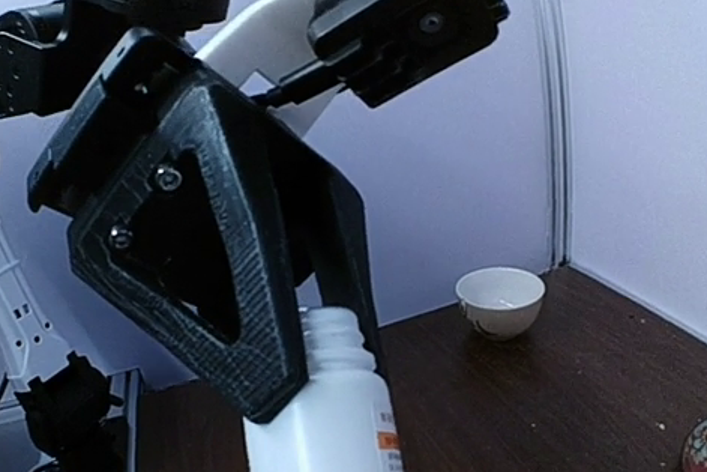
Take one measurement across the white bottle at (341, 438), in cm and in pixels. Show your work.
True size: about 3.0 cm
Endpoints: (248, 454), (394, 430)
Size in the image = sqrt((394 - 248)^2 + (454 - 430)^2) = 148 px
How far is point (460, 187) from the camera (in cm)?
73.8
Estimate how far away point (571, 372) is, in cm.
53.6
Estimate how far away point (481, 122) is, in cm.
71.1
